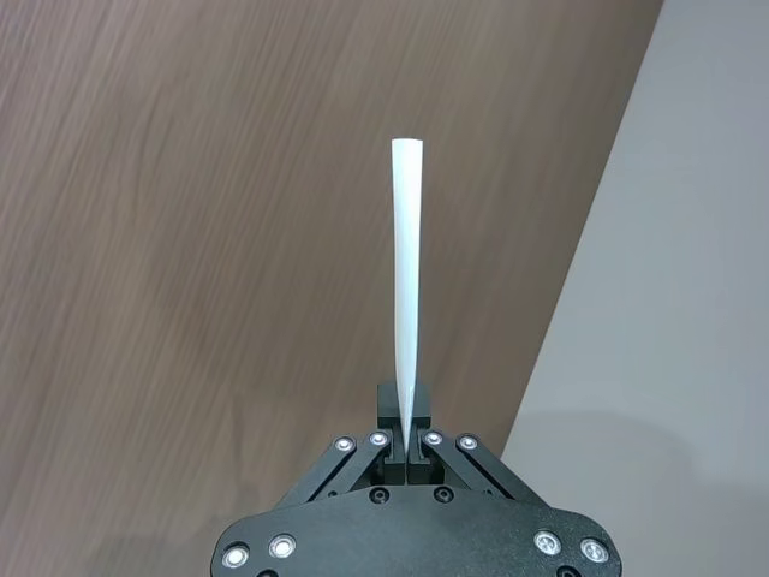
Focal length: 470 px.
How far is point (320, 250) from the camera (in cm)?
37.7
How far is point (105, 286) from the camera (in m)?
0.27
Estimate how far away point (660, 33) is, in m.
0.68
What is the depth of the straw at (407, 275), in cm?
15.2
